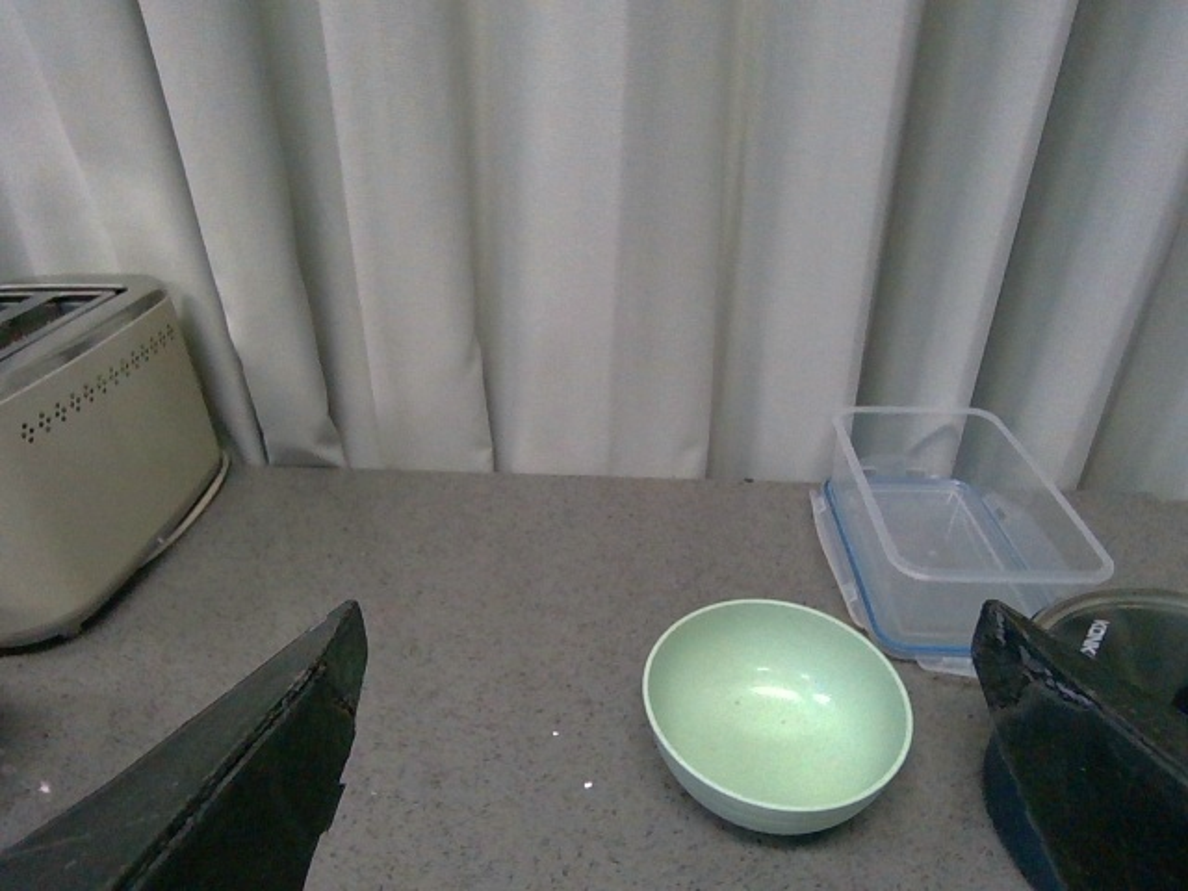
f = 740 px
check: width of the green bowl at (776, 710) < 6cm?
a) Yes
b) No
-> b
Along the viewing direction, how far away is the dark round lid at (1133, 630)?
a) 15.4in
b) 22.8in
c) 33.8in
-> a
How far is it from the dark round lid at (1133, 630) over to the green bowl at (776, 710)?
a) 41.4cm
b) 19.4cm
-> b
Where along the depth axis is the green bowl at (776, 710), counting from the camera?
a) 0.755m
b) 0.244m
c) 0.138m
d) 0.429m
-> d
